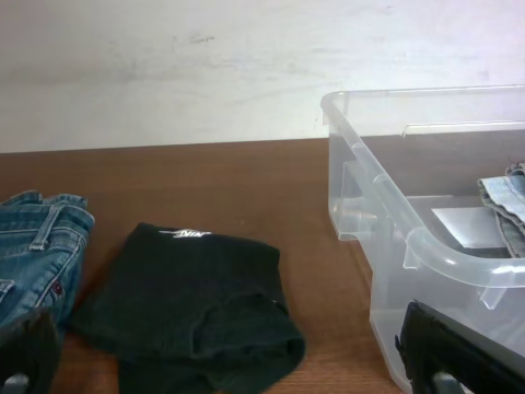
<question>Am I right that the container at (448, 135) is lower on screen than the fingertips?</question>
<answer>No.</answer>
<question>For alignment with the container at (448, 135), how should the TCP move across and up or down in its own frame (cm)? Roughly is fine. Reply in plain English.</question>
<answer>The in-plane displacement from the gripper axis to the container at (448, 135) amounts to 24 cm to the right and 4 cm down.</answer>
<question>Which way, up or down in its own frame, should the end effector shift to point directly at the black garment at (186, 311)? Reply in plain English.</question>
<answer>For pointing at the black garment at (186, 311), the required vertical shift in the gripper's frame is down.</answer>
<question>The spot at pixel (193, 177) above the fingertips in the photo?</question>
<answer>Yes.</answer>
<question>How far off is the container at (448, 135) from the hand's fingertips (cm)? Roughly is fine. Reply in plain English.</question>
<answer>From the fingertips, the distance to the container at (448, 135) comes to 41 cm.</answer>
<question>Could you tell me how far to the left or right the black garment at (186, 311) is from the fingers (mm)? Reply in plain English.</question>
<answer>The off-center distance of the black garment at (186, 311) from the gripper centerline is 35 mm to the left.</answer>
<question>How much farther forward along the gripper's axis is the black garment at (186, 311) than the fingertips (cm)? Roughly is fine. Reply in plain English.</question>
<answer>The remaining forward travel before the fingers are even with the black garment at (186, 311) is 13 cm.</answer>
